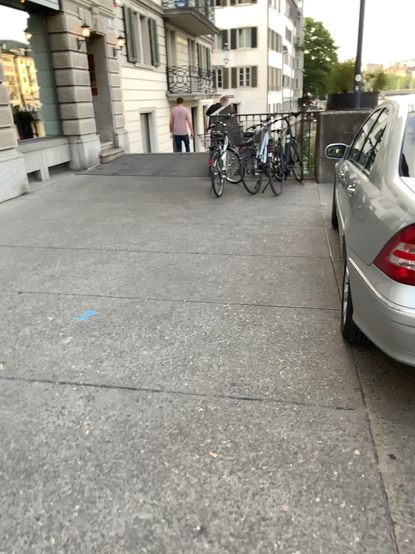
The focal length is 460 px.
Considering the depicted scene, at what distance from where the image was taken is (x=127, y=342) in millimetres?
2879

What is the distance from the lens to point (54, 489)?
1.81 meters

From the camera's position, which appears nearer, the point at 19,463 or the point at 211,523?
the point at 211,523

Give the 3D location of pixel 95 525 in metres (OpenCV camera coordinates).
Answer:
(-0.41, 0.90, 1.65)

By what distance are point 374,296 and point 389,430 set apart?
63cm

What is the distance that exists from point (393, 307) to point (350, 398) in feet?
2.18

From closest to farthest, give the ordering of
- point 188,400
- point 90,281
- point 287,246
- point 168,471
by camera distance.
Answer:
point 168,471 → point 188,400 → point 90,281 → point 287,246

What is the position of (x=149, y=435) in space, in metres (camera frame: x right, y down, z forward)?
(-0.27, 0.72, 2.08)

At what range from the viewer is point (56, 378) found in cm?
251

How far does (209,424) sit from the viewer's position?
2.14 meters

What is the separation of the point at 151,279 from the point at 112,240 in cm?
120

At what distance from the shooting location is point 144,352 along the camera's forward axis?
9.04 feet

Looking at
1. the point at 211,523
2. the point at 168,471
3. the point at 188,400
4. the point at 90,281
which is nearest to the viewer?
the point at 211,523

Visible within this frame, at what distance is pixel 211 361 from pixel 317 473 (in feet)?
3.12

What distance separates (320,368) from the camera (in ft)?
8.40

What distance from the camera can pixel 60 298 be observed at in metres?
3.50

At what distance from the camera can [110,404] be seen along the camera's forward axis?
2.29m

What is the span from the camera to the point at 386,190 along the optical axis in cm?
221

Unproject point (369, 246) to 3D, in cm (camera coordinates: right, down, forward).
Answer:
(74, -13, 211)

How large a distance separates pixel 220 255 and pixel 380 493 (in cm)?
286

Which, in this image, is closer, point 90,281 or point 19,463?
point 19,463

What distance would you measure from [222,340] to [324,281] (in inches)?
49.9
